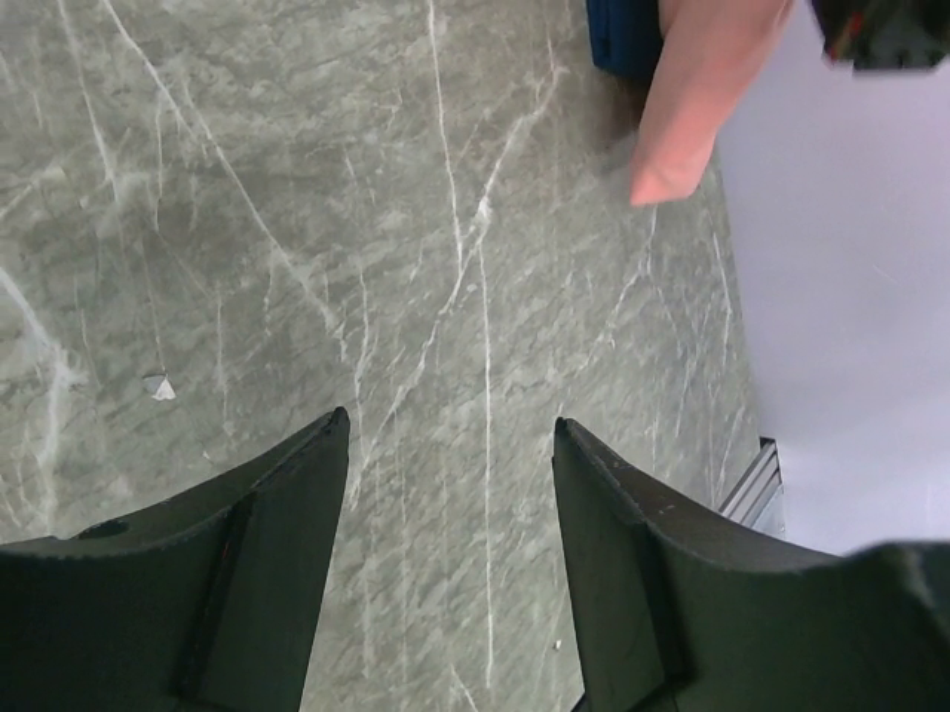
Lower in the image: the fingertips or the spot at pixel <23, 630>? The spot at pixel <23, 630>.
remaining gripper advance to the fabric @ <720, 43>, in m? 0.330 metres.
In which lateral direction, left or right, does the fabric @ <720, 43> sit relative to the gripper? Right.
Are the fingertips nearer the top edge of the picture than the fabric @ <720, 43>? No.
